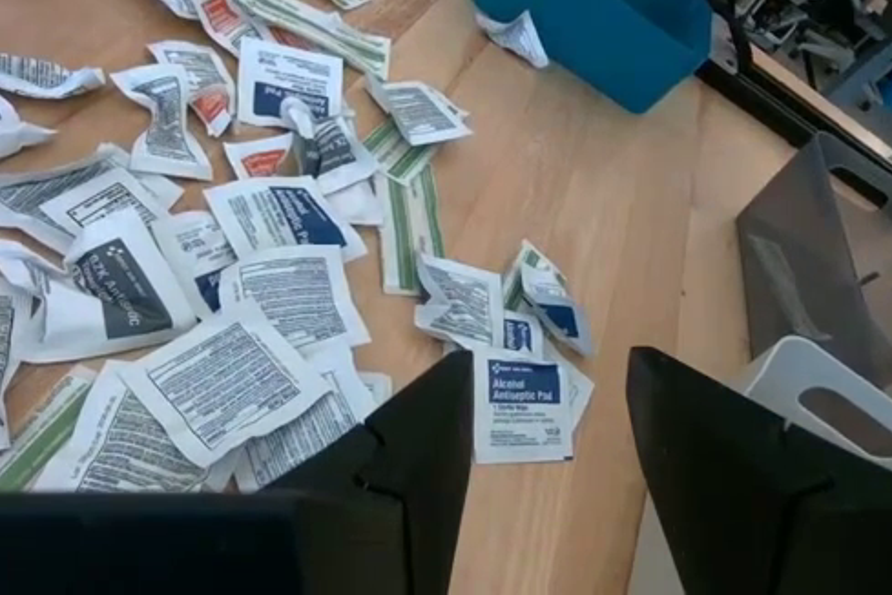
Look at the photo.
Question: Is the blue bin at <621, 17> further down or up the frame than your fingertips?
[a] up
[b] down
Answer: a

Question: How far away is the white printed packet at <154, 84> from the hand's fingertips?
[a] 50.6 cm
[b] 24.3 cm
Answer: b

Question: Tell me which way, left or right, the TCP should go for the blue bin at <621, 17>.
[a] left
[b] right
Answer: b

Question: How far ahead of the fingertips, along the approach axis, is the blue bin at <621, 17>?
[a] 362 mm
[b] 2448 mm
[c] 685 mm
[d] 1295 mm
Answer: a

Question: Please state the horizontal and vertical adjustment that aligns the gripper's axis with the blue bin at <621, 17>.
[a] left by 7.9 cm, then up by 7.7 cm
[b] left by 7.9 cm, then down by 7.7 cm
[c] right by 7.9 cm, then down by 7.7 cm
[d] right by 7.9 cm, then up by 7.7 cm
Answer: d

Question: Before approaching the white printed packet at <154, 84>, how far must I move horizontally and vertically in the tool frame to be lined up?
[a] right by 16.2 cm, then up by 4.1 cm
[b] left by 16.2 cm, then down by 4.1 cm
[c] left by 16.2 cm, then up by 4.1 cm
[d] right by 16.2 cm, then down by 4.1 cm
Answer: c

